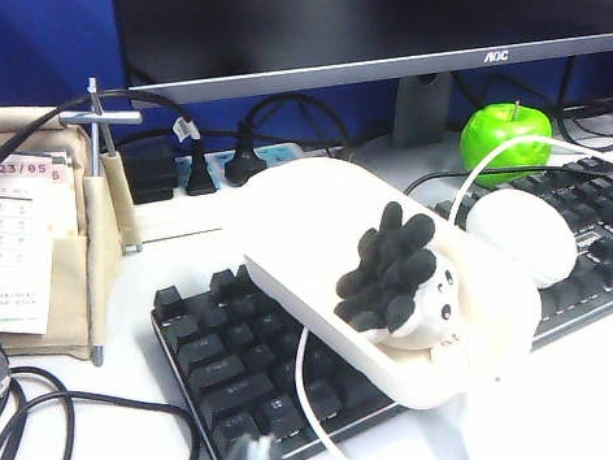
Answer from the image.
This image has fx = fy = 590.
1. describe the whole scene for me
It's a white desk with an AOC monitor at the back and a black keyboard in front of it, partly covered by a white tray with a small black-topped figure inside. A rounded white object and a green apple are on the right, and a beige holder with papers is on the left. Black and white cables run across the desk, with plugs in a power strip behind the tray.
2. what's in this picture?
A cluttered desk with a white tray holding a small black-and-white figure, resting over a black keyboard in front of a monitor.
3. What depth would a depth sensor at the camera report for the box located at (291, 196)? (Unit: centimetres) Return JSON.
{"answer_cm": 40.0}
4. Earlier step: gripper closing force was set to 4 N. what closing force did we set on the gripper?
The closing force was set to 4 N.
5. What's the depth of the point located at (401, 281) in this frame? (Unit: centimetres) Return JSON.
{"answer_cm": 31.1}
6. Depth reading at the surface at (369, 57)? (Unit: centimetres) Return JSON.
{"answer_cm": 46.2}
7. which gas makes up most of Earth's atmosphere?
Nitrogen makes up most of it.
